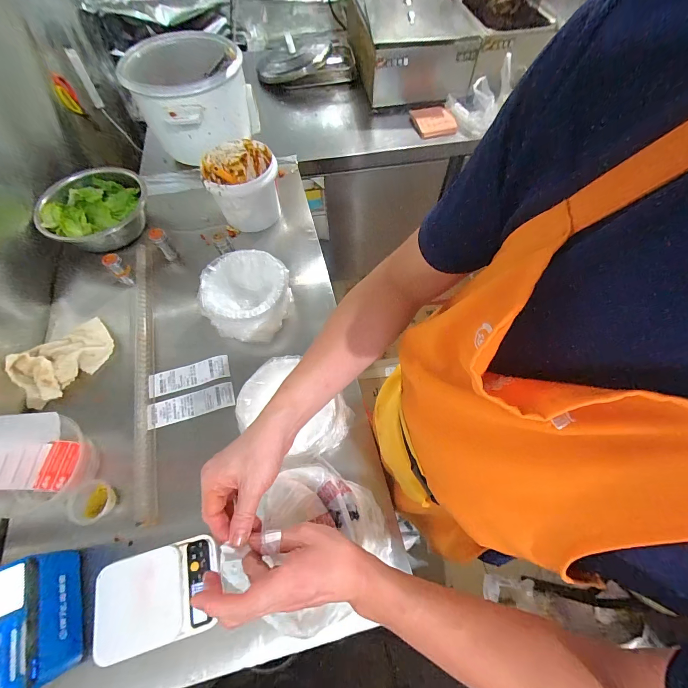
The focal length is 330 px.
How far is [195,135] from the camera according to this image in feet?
2.885

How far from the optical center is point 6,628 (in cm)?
45.7

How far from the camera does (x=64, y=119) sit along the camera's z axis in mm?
1065

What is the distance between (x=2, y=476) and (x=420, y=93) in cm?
148.4

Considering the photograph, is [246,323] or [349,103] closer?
[246,323]

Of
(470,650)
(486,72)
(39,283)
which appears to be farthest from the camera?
(486,72)

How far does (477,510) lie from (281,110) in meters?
1.415

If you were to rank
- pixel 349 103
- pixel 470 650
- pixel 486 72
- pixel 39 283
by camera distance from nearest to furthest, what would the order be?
1. pixel 470 650
2. pixel 39 283
3. pixel 486 72
4. pixel 349 103

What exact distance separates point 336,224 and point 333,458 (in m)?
0.937

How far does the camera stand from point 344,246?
1390mm

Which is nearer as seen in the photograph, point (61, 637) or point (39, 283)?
point (61, 637)

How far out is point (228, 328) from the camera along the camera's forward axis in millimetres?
712

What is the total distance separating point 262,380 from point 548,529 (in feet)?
1.575

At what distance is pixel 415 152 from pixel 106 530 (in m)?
1.303

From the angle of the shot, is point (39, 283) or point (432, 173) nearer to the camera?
point (39, 283)

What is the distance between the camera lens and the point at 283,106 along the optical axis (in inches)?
47.26

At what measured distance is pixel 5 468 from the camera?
21.94 inches

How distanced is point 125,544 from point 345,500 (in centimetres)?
41.0

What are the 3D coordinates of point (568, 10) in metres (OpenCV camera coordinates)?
(0.813, -1.208, 1.182)

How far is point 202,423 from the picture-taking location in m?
0.687

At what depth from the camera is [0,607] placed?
46.7cm

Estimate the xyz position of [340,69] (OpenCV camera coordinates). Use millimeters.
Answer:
(-12, -987, 1176)

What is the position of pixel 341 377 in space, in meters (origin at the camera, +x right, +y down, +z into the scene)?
(-0.004, 0.042, 0.402)
